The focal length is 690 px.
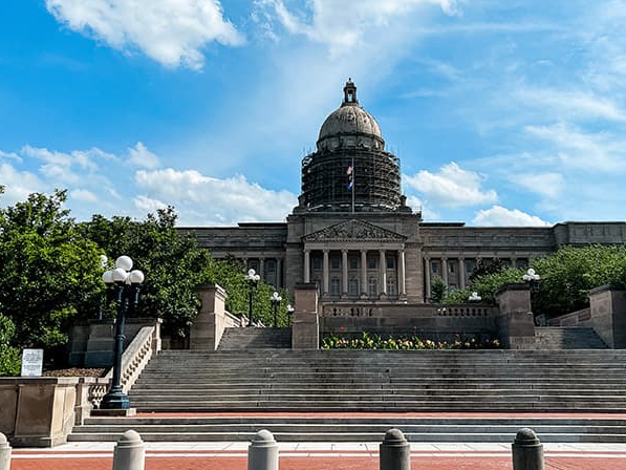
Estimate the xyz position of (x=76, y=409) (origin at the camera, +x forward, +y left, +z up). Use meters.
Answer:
(17.10, 5.71, -4.20)

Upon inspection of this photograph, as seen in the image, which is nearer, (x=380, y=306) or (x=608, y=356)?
(x=608, y=356)

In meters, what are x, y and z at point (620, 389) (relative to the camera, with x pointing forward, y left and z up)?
(20.71, -9.21, -4.63)

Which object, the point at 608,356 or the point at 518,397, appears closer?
the point at 518,397

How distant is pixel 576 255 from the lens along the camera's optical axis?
55.5 metres

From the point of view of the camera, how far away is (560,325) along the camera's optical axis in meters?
39.1

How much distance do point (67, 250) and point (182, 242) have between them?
680cm

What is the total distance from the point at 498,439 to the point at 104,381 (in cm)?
1064

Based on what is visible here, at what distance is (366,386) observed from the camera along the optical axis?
69.9ft

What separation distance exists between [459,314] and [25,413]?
21.6m

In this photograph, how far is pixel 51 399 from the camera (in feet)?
50.6

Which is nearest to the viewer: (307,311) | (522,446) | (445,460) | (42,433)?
(522,446)

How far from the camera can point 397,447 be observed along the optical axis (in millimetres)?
8219

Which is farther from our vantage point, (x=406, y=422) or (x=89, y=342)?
(x=89, y=342)

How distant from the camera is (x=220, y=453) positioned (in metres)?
14.0

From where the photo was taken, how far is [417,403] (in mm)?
19890

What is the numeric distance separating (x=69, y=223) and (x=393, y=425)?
1912 centimetres

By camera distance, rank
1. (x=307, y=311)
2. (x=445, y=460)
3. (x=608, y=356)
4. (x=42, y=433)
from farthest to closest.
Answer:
(x=307, y=311) → (x=608, y=356) → (x=42, y=433) → (x=445, y=460)

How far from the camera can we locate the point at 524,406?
19615 mm

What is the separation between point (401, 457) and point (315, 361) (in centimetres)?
1538

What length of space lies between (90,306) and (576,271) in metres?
35.3

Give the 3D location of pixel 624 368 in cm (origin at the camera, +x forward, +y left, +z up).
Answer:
(2241, -1012, -434)

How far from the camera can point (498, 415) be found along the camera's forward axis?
18.4 meters
